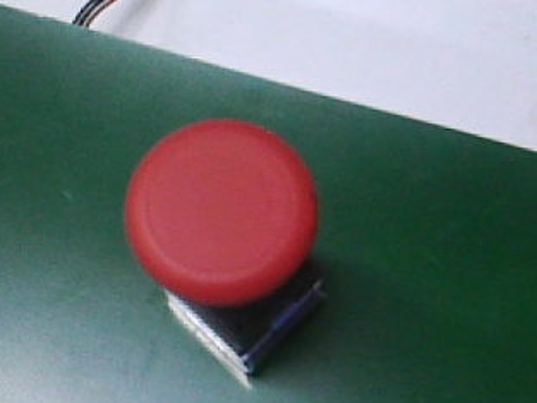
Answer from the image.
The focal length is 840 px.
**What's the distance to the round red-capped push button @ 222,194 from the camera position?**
16.2 centimetres

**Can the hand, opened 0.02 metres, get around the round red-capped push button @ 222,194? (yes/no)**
No

